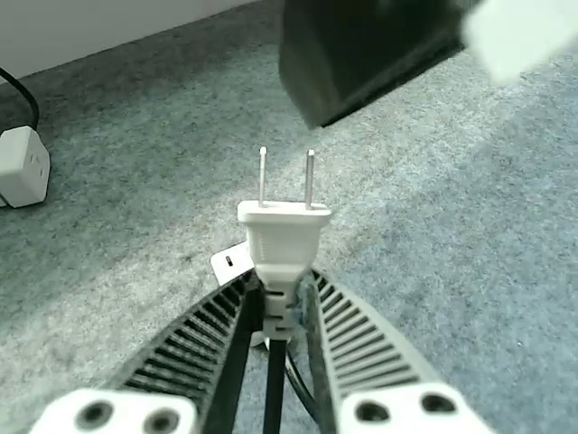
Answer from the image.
**Question:** So how far away from us is the plug near column 282, row 239 in this picture? (Unit: centimetres)
**Answer:** Roughly 11.9 centimetres

**Question:** Which would the camera see as farther away: the spot at pixel column 152, row 143 or the spot at pixel column 196, row 212?
**Answer:** The spot at pixel column 152, row 143

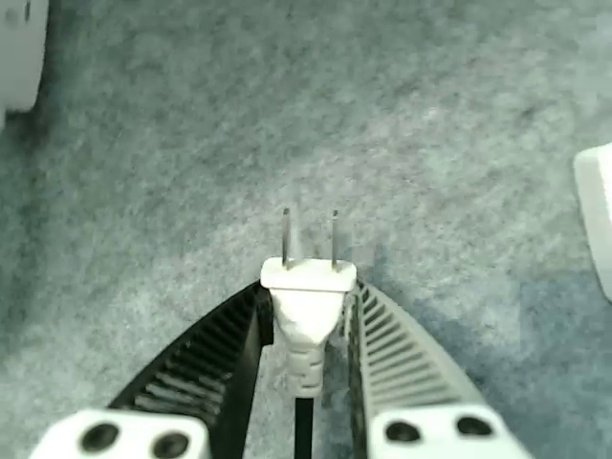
**Question:** So how far away from us is the white two-prong plug near column 308, row 279 in this picture? (Unit: centimetres)
**Answer:** Roughly 11.7 centimetres

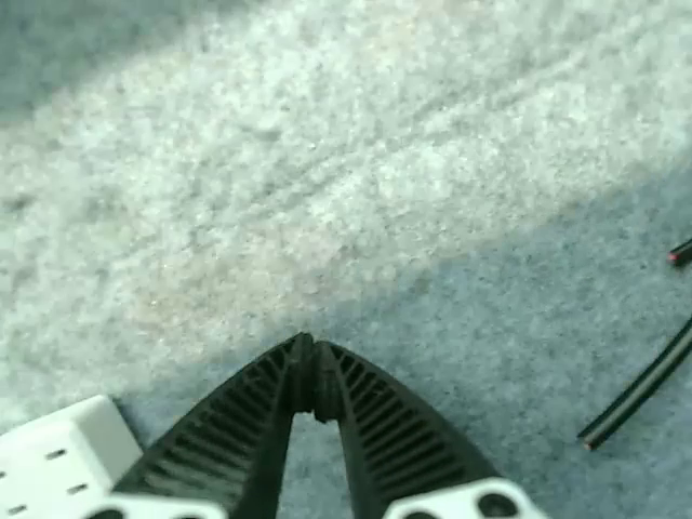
**Question:** So how far away from us is the spot at pixel column 145, row 97 in this picture? (Unit: centimetres)
**Answer:** Roughly 14.8 centimetres

